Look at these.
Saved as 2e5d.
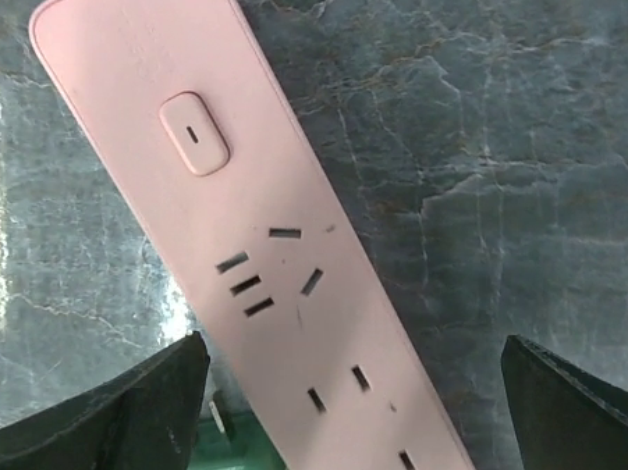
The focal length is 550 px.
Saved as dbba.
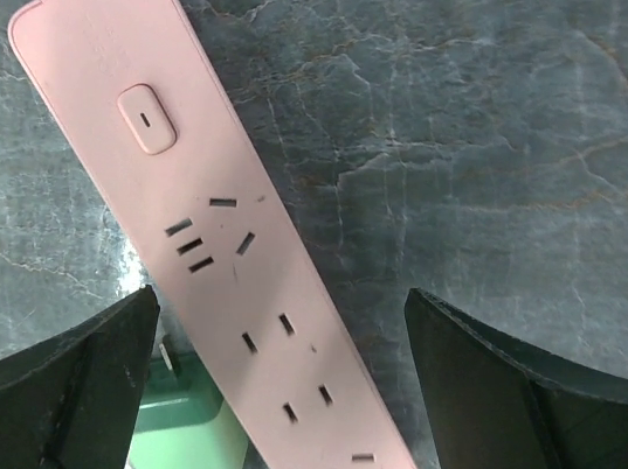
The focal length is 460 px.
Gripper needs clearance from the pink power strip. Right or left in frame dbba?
right

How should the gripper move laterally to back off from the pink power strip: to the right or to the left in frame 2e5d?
right

